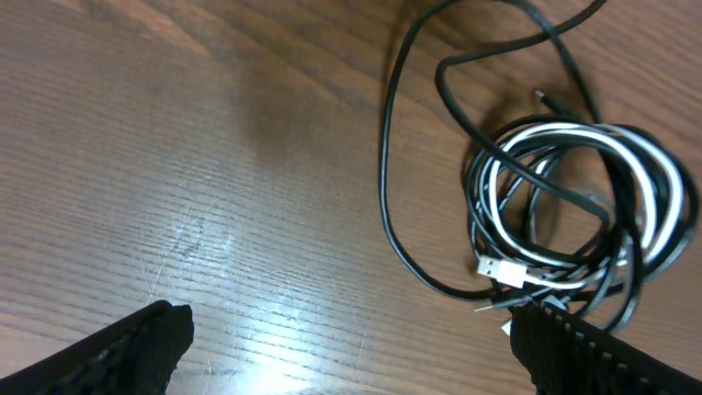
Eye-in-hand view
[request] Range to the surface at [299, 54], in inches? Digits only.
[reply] 7.8
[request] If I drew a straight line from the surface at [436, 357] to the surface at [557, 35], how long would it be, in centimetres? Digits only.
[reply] 23.1
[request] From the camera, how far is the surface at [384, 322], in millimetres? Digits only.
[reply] 243
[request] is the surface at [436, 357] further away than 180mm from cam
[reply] Yes.
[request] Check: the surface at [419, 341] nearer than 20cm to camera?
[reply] No.
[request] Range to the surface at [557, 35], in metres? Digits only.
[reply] 0.224
